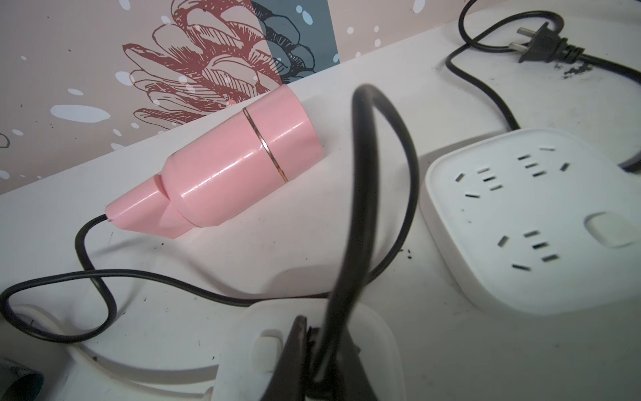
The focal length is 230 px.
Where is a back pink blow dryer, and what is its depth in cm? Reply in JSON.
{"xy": [263, 146], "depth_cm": 16.6}
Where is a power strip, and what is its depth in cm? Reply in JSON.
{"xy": [530, 208], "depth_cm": 12.4}
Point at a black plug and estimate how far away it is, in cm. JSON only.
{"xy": [548, 47], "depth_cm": 20.2}
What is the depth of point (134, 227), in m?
0.17
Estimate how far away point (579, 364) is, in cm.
11.1
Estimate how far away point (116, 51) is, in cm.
27.2
